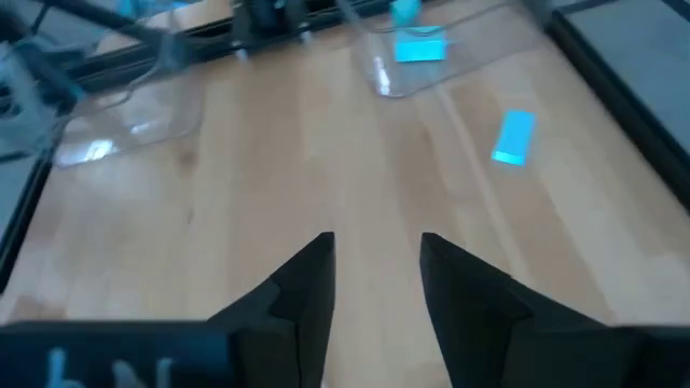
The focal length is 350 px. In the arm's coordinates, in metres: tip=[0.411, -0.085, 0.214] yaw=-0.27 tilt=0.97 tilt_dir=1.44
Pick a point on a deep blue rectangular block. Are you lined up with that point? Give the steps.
Deep blue rectangular block: at (511, 149)
Where the gripper would land, going straight down: (409, 364)
Offset right in the picture ≈ 0.127 m
Offset up in the picture ≈ 0.198 m
Picture right, in the arm's axes = (cos(yaw), sin(yaw)) = (cos(-0.27), sin(-0.27)) = (0.964, -0.267)
Picture up, in the arm's axes = (-sin(yaw), cos(yaw)) = (0.267, 0.964)
Move = offset right × picture right + offset up × picture up = 0.127 × (0.964, -0.267) + 0.198 × (0.267, 0.964) = (0.175, 0.157) m
Goal = tip + move = (0.411, -0.085) + (0.175, 0.157) = (0.586, 0.072) m
Length of the move = √(0.175² + 0.157²) = 0.235 m
Lined up (within 0.02 m)? 0.235 ≥ 0.02, so no
